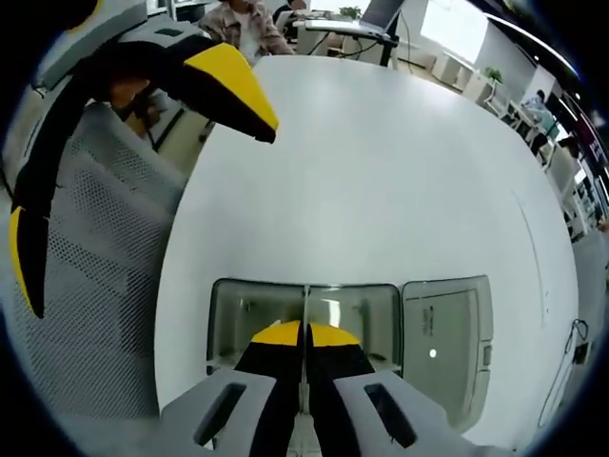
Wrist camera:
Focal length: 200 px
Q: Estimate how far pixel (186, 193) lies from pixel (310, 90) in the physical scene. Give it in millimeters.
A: 273 mm
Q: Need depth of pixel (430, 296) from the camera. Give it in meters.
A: 0.127 m
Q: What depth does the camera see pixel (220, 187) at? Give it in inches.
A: 7.7 in
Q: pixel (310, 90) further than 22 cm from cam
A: yes
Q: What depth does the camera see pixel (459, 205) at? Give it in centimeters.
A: 20.1 cm
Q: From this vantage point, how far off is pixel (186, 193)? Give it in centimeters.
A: 19.0 cm
